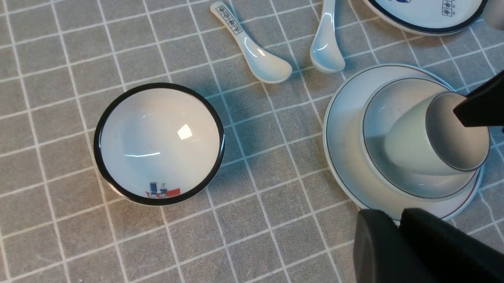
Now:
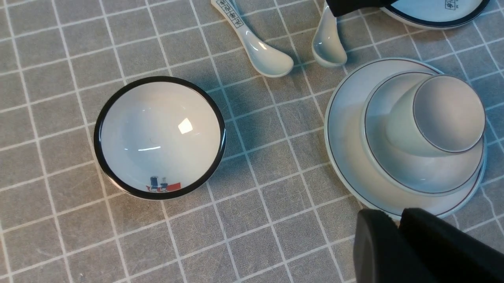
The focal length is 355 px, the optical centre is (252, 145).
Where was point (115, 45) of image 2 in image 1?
[115, 52]
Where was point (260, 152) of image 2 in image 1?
[259, 157]
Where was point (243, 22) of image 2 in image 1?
[242, 29]
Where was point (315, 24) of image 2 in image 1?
[314, 31]
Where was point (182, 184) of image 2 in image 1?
[181, 190]
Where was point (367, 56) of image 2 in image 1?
[365, 62]
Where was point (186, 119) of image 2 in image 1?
[185, 125]
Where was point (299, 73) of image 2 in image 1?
[298, 79]
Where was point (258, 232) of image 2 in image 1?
[257, 237]
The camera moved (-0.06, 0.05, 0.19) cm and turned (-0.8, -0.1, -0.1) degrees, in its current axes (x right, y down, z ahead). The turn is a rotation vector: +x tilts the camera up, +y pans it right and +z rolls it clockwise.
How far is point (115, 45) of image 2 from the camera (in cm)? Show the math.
Same point in image 1: (115, 52)
Lens distortion: small
With the camera's turn undone = (115, 52) rotated by (0.8, 0.1, 0.1) degrees = (115, 47)
Disparity in y = 47 − 45 = 2 px, too small to triangulate
Estimated depth ≈ 39.1 cm
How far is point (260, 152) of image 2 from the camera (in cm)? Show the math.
Same point in image 1: (259, 157)
Lens distortion: small
With the camera's turn undone = (259, 157) rotated by (0.8, 0.1, 0.1) degrees = (260, 152)
Disparity in x = 260 − 260 = 0 px, too small to triangulate
Estimated depth ≈ 37.9 cm
